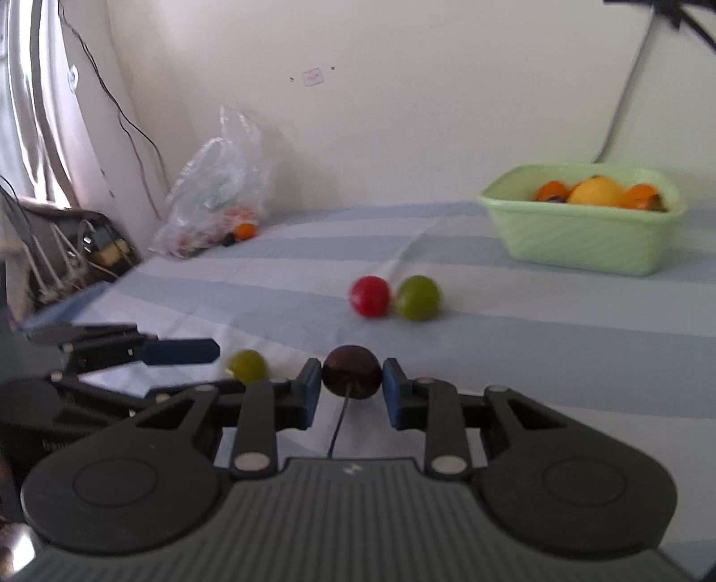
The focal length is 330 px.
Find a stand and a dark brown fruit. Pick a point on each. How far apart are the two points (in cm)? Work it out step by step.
Stand: pixel (67, 255), depth ≈ 61.4 cm
Dark brown fruit: pixel (352, 372), depth ≈ 13.2 cm
Offset across the image ≈ 73.8 cm
Depth offset = 61.4 - 13.2 = 48.2 cm
Straight-line distance = √(offset across the image² + depth offset²) = √(73.8² + 48.2²) = 88.1 cm
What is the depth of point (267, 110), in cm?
48.6
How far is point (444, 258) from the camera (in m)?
0.279
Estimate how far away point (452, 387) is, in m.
0.091
